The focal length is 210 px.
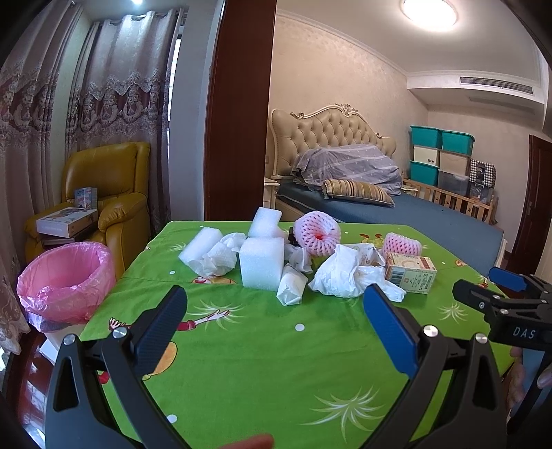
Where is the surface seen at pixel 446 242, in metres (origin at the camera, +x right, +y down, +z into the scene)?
(0.869, 0.078, 0.822)

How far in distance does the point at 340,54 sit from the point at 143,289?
322.8cm

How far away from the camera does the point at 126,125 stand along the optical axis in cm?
138.7

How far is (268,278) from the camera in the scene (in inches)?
12.32

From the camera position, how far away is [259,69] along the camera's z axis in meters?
0.772

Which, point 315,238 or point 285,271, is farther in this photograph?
point 315,238

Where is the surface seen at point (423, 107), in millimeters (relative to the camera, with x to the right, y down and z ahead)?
(2984, -2415, 3033)

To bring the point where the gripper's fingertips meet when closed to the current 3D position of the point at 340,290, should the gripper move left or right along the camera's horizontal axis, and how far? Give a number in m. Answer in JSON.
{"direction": "right", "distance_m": 0.094}

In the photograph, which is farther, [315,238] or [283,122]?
[283,122]

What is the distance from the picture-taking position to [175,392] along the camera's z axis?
0.477ft

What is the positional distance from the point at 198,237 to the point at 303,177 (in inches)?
64.62

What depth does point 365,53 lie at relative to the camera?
2.210 meters

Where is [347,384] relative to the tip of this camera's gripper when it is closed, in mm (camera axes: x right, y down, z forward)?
(75, 130, 38)

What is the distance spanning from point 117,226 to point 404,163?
3914 millimetres

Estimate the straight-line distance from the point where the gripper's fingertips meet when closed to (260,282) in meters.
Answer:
0.194

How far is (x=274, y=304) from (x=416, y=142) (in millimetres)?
3861

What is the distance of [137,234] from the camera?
1125 mm

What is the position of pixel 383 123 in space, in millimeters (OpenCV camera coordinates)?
(1634, -1574, 2673)

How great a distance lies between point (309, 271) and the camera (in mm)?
343

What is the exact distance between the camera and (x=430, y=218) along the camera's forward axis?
1.256 meters

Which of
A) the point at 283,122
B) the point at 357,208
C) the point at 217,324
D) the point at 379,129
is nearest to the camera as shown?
the point at 217,324

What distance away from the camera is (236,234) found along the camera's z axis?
36.5cm

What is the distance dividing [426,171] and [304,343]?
3.709m

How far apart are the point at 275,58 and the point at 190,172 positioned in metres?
1.622

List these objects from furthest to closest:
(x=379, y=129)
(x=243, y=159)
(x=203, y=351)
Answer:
(x=379, y=129), (x=243, y=159), (x=203, y=351)

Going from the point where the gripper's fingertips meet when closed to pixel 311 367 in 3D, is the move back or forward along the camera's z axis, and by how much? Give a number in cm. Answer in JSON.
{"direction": "forward", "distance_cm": 6.3}
